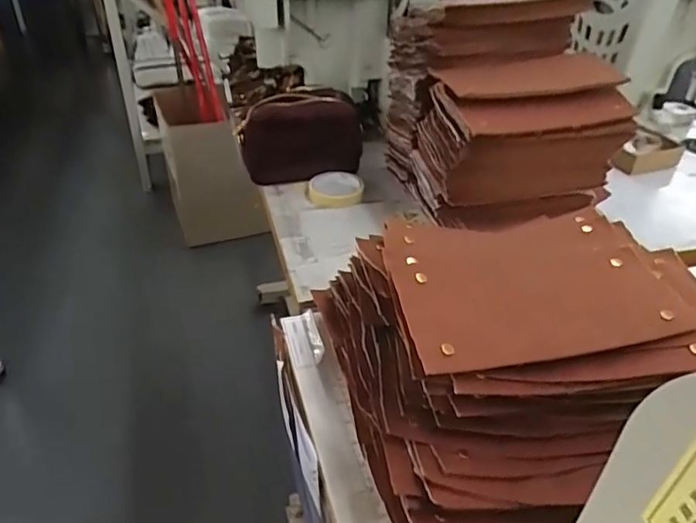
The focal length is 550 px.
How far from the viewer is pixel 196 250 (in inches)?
72.65

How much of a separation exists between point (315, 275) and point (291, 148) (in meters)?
0.24

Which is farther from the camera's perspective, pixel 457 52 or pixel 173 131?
pixel 173 131

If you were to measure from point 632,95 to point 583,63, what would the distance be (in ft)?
1.22

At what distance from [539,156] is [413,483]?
0.45m

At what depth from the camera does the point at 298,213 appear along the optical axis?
0.84 metres

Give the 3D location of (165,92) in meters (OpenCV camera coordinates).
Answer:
(-0.589, -0.547, 1.779)

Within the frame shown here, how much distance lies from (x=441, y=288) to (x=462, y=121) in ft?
0.94

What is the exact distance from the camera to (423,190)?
30.96 inches

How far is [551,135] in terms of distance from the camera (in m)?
0.69

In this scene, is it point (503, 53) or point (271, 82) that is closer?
point (503, 53)

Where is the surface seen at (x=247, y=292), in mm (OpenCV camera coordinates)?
(-314, 95, 1709)

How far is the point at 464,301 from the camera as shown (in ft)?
1.55

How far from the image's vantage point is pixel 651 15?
94.1 cm

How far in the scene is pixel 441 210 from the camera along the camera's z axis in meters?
0.76

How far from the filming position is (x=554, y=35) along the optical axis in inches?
31.66

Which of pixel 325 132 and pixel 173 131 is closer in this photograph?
pixel 325 132

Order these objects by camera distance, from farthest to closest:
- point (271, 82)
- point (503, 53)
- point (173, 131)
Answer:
point (173, 131) > point (271, 82) > point (503, 53)

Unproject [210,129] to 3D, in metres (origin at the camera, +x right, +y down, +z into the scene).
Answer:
(-0.393, -0.377, 1.573)

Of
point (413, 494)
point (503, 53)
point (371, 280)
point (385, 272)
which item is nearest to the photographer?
point (413, 494)

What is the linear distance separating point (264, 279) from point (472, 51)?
1.03 meters

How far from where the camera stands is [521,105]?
696 mm

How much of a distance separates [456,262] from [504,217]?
0.30m
